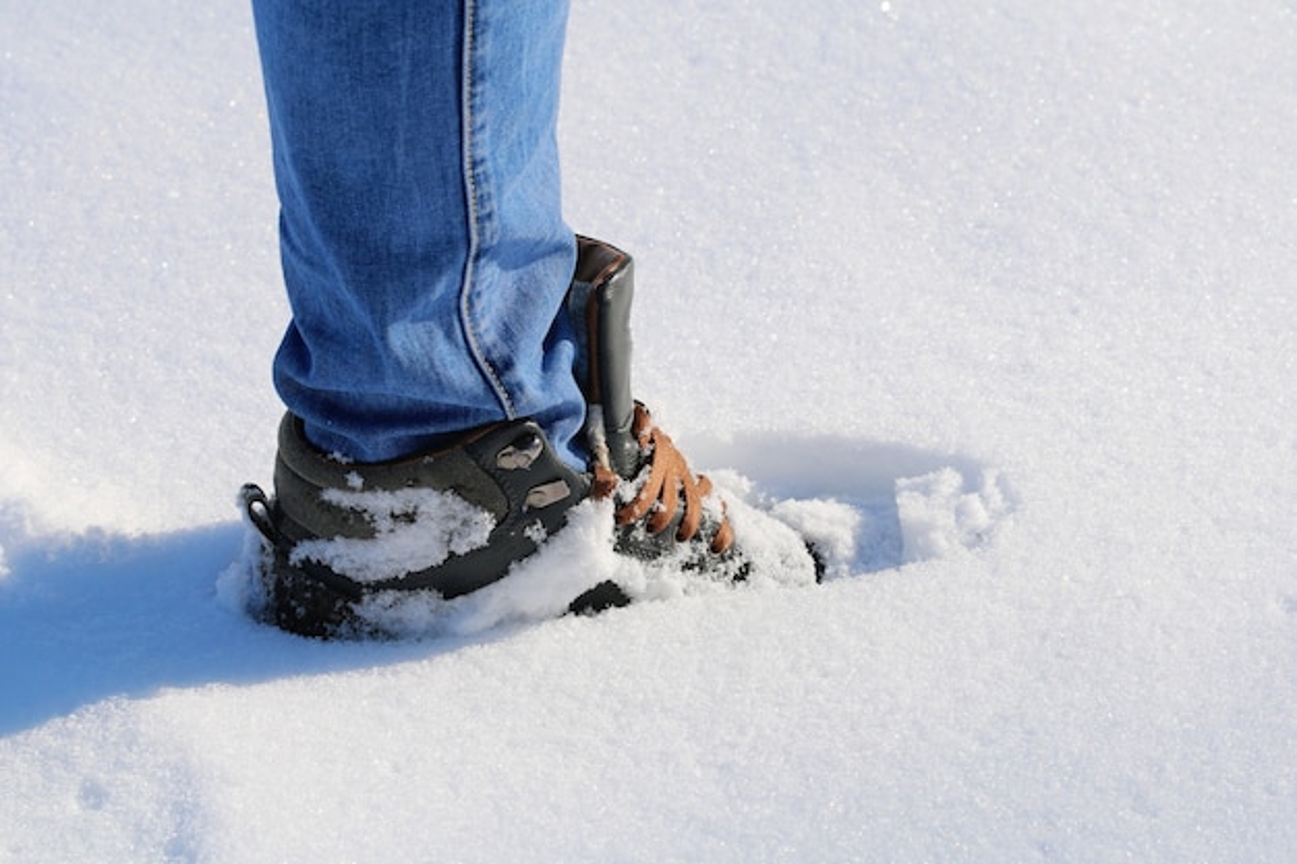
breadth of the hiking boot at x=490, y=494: 0.10 meters
